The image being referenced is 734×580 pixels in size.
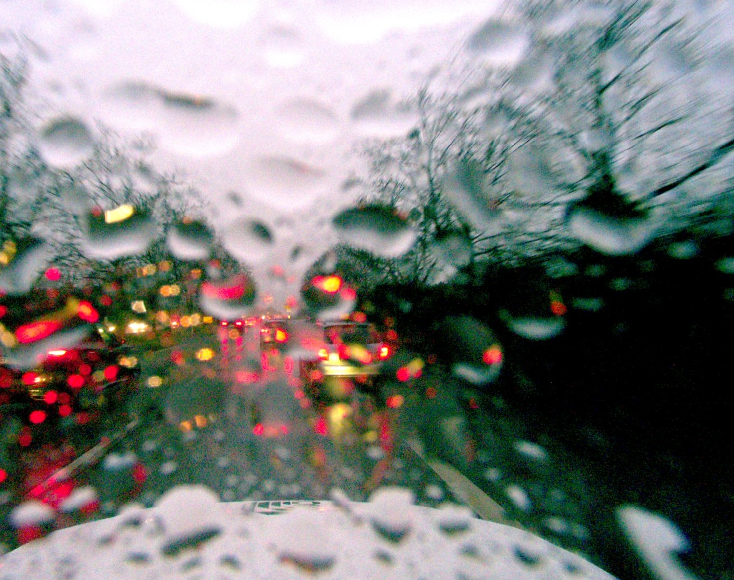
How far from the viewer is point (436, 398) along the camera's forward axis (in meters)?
9.53

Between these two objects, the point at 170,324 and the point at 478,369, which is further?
the point at 170,324

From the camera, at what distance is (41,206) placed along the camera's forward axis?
49.3 feet

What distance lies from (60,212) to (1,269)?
310 cm

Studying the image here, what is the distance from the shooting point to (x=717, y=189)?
1230 cm

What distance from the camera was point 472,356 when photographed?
1684cm

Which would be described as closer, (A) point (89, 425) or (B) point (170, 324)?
(A) point (89, 425)

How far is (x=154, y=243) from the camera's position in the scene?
97.9 ft

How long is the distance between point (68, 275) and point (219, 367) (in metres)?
25.8

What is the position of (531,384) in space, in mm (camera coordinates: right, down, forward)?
(3363, 2013, 11033)

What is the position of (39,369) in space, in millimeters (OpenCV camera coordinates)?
(-4534, 1082, 5919)

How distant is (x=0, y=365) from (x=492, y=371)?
35.6 feet

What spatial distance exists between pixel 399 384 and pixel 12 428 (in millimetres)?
6634

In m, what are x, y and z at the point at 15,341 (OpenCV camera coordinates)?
(-4.91, 0.69, 5.91)

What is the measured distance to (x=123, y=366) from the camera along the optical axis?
31.0 ft

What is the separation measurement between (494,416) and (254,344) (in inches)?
717

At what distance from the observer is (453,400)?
9229 mm

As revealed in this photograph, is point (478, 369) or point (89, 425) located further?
point (478, 369)

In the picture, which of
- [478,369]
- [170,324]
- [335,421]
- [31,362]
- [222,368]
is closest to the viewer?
[31,362]

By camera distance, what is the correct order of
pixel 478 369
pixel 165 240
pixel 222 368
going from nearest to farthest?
pixel 478 369 → pixel 165 240 → pixel 222 368

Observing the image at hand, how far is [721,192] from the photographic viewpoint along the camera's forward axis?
534 inches

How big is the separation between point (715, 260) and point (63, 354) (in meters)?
13.8

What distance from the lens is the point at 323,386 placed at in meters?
9.33
